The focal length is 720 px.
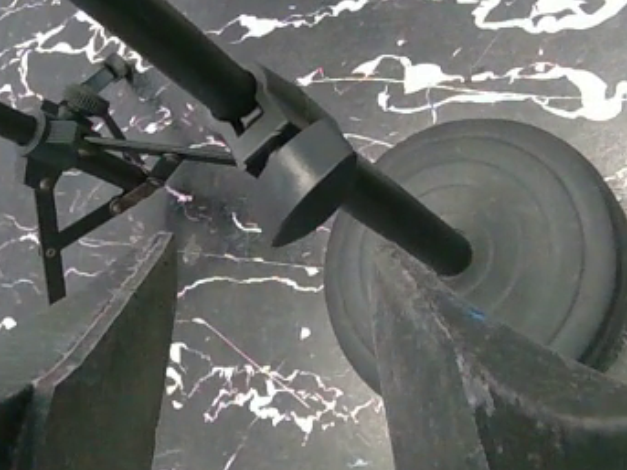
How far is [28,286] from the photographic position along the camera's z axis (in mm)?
426

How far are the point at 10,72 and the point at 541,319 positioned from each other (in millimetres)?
423

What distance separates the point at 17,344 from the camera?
88mm

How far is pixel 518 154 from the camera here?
0.271m

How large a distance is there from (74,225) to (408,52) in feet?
0.606

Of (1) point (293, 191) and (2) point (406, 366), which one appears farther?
(1) point (293, 191)

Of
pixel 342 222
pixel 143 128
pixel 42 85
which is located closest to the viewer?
pixel 342 222

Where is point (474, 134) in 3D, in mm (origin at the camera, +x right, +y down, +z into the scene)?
(63, -40, 282)

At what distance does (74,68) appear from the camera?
1.520 feet

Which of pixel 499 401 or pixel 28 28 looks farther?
pixel 28 28

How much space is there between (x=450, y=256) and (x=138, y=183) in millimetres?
180

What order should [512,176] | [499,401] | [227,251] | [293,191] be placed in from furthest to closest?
[227,251]
[512,176]
[293,191]
[499,401]

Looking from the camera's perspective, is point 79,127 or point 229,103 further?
point 79,127

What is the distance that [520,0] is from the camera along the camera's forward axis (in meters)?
0.297

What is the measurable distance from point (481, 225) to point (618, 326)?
0.188ft

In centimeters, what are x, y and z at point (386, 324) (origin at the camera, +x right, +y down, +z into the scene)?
(1.3, 1.6, 13.5)

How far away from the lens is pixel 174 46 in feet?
0.455

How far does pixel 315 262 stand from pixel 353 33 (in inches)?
4.44

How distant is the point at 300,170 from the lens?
0.472 feet

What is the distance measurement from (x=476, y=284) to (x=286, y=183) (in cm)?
13.7

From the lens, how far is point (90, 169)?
337 millimetres

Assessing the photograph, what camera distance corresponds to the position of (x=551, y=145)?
0.875ft

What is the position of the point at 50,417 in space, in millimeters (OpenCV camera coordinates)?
(-26, 18, 72)
